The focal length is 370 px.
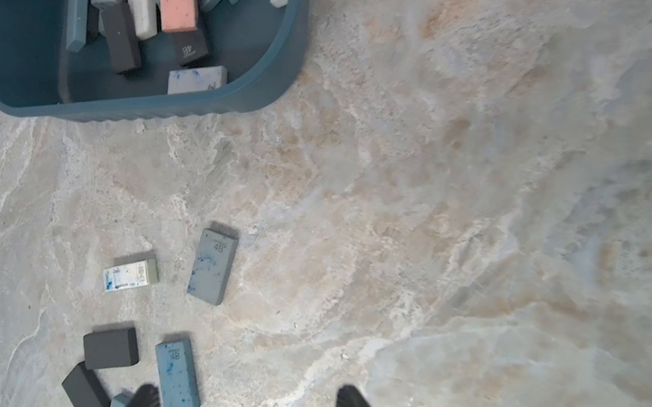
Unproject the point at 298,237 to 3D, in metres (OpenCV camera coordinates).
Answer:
(-0.021, 0.020, 0.242)

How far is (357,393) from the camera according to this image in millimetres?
91

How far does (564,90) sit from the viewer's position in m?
0.22

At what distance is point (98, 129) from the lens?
278 millimetres

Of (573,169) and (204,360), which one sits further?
(204,360)

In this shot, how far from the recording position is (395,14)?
9.41 inches

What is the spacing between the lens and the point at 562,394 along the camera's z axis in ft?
0.70

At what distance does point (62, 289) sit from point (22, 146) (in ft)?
0.43

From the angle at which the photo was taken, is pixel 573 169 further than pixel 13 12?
No

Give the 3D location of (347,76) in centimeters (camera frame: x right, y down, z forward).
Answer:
(1.1, -7.6, 24.2)

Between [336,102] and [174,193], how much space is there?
13.1 centimetres

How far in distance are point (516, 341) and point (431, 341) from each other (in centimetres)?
4.0

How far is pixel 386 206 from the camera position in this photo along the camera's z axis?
0.23 m

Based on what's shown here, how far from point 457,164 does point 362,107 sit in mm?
63

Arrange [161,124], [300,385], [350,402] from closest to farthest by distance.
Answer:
[350,402] → [300,385] → [161,124]

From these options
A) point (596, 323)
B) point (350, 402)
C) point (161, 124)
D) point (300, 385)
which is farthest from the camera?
point (161, 124)

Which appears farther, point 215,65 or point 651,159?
point 215,65

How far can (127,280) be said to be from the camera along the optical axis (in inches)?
9.88

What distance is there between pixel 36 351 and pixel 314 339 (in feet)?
0.80

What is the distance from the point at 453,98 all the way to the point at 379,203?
2.73 inches

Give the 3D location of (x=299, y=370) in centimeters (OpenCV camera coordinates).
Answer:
(-1.9, 9.8, 23.7)

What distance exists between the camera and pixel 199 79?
0.25 m

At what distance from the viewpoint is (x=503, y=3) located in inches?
9.02
